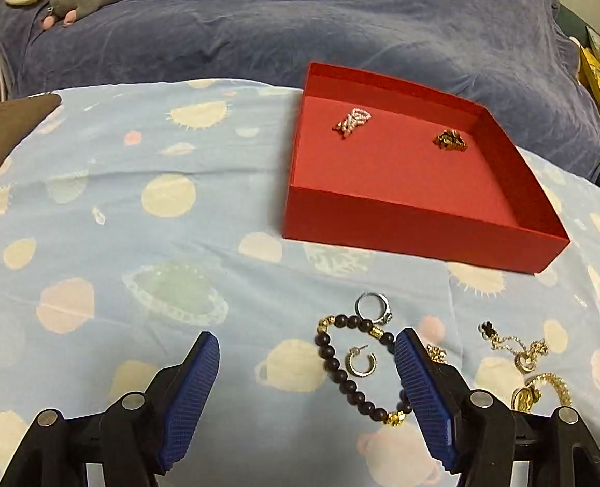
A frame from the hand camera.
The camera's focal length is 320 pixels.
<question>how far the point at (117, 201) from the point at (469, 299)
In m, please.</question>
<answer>0.282 metres</answer>
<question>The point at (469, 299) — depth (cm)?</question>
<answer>21.4 centimetres</answer>
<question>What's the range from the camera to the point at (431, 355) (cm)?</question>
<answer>18.3 centimetres</answer>
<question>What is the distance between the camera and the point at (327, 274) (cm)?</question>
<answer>21.2 centimetres</answer>
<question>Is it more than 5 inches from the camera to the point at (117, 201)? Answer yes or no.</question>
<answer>yes</answer>
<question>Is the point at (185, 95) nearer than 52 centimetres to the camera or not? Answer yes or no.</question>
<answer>yes</answer>
